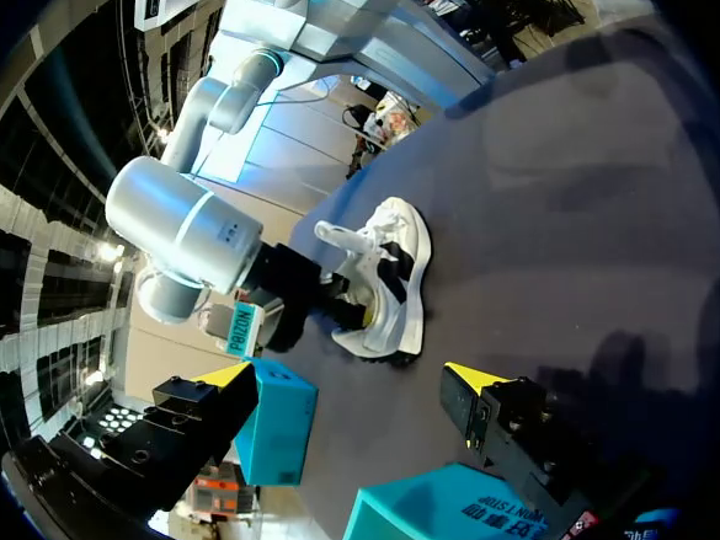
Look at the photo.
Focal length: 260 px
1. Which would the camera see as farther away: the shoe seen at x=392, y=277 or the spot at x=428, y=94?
spot at x=428, y=94
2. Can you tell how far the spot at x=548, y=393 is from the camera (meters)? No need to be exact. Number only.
0.2
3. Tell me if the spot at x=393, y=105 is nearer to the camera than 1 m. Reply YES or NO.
NO
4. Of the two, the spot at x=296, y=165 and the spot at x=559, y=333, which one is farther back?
spot at x=296, y=165
